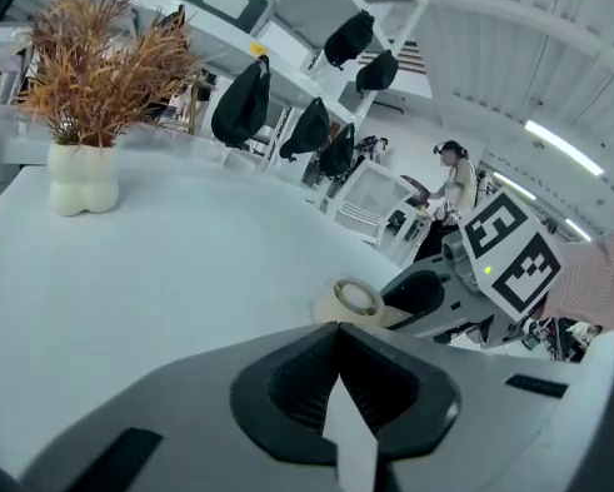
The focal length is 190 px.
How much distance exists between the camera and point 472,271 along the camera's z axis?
0.425ft

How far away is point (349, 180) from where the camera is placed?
100.5cm

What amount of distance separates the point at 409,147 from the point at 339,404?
14.710ft

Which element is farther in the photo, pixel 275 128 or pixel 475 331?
pixel 275 128

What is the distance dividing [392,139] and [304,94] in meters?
3.876

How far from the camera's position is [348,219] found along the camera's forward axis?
1.177m

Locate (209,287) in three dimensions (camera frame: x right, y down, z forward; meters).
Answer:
(-0.094, 0.040, 0.175)

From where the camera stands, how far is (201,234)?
9.29 inches

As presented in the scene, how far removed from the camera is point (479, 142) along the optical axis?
8.386 feet

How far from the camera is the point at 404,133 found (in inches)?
131.25

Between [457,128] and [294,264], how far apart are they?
184.59 inches

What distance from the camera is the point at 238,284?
0.194m

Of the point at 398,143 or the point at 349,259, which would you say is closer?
the point at 349,259

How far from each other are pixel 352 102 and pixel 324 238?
4.630 metres

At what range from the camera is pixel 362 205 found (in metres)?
1.150

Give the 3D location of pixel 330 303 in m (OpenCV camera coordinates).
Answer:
(0.023, 0.057, 0.182)

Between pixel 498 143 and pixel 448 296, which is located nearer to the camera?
pixel 448 296
